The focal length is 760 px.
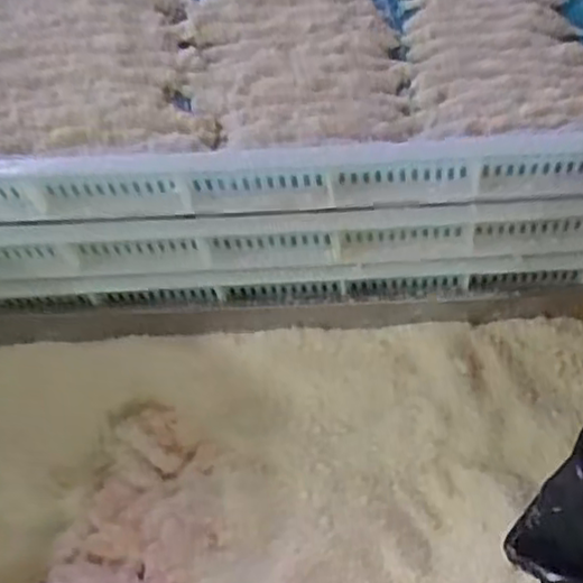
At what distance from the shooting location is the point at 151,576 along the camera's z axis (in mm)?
549

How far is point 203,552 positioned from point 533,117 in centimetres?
39.8

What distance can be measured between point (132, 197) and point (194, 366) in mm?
154

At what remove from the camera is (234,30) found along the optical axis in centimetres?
65.0

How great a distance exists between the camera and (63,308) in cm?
66.0

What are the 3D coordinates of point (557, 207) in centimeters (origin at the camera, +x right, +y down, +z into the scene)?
(19.2, -6.0, 54.1)

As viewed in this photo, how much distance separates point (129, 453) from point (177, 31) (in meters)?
0.330

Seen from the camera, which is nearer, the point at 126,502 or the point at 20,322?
the point at 126,502

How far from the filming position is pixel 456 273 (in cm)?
59.5

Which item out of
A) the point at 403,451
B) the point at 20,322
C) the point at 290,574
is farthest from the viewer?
the point at 20,322

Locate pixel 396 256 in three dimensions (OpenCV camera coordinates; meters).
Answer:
(0.083, -0.026, 0.597)

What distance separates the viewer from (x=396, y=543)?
54.8 centimetres

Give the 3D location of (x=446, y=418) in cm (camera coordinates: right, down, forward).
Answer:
(12.4, 10.1, 59.0)

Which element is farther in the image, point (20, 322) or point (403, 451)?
point (20, 322)

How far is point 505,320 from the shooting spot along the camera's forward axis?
2.052ft

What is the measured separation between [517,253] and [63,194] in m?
0.330

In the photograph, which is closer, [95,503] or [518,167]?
[518,167]

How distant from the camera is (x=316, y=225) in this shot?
0.561 m

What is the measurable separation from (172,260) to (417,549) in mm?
287

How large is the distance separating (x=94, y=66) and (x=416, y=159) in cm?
26.6

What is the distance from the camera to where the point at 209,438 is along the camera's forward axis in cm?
62.3

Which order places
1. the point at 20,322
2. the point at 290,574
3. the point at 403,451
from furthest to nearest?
the point at 20,322 → the point at 403,451 → the point at 290,574

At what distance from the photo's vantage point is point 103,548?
57.0cm
